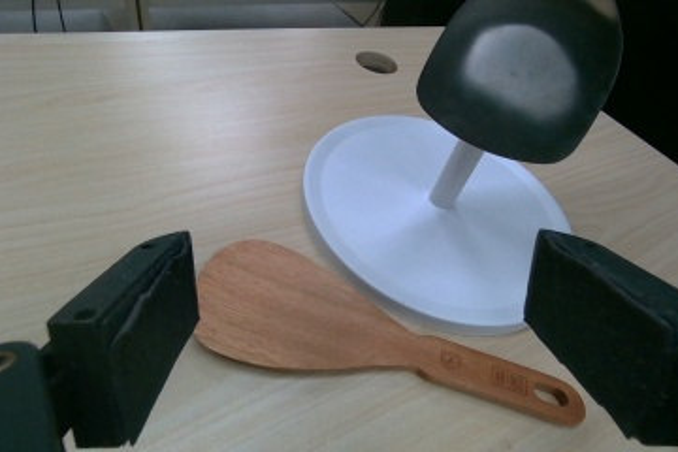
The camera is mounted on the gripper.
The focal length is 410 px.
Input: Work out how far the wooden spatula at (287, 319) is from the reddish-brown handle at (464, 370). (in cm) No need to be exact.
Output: About 10 cm
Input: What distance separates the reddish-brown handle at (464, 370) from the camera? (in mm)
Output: About 216 mm
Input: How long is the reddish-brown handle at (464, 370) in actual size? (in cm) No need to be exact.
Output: About 10 cm
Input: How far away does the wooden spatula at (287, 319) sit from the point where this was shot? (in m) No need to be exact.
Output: About 0.22 m
